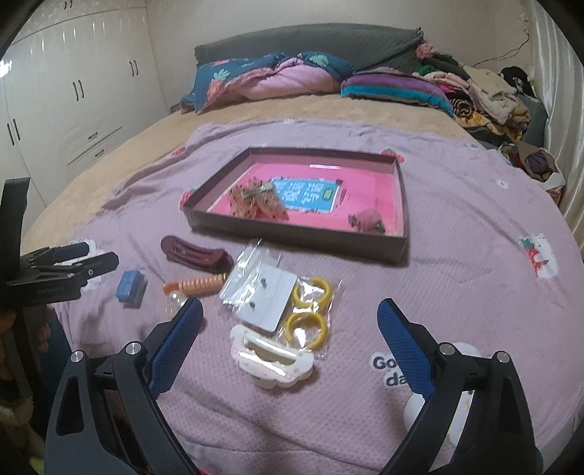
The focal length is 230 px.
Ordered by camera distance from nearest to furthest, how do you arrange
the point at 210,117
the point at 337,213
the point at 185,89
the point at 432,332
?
the point at 432,332, the point at 337,213, the point at 210,117, the point at 185,89

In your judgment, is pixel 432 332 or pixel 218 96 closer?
pixel 432 332

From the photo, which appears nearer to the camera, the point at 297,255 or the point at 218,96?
the point at 297,255

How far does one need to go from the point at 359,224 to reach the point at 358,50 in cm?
198.6

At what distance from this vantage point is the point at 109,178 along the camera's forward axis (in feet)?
2.056

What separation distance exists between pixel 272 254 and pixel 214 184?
0.624 ft

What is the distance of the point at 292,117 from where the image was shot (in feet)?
2.522

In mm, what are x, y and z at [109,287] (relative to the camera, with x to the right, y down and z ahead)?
(-272, 74, 255)

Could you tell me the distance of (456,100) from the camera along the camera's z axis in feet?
3.305

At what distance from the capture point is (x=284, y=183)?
15.33 inches

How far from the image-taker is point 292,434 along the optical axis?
129mm

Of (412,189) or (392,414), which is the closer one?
(392,414)

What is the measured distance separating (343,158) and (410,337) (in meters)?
0.385

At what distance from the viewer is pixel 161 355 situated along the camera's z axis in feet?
0.215

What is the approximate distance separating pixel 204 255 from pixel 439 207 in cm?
34.5

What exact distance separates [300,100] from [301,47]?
1.021 metres

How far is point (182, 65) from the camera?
1.872 metres

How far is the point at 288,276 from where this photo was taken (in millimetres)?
228

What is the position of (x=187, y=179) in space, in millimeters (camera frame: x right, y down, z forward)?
(-223, -124, 441)

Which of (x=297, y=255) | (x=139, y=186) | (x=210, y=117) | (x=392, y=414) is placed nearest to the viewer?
(x=392, y=414)

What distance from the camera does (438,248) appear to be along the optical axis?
0.801ft

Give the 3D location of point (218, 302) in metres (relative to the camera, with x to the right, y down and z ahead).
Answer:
(-0.079, 0.070, 0.231)

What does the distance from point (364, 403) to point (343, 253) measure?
16.4cm
